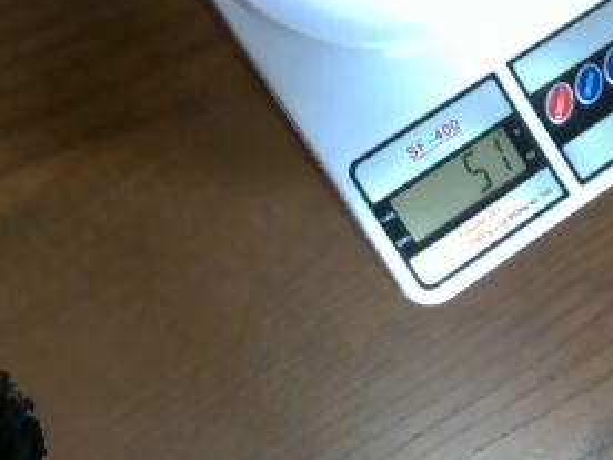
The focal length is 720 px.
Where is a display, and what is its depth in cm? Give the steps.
Position in the image: (485, 165)
Opposite edges: (403, 220), (514, 147)
Apparent size = sqrt((514 - 403)**2 + (220 - 147)**2) = 133 px
Physical size ~ 5.1 cm
Distance = focal length * physical size / apparent size = 720 * 5.1 / 133 = 27.6 cm
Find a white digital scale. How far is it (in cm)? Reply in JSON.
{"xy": [485, 85], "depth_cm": 27.3}
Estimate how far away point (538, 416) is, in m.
0.278
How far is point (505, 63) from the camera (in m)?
0.275
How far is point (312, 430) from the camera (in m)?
0.269
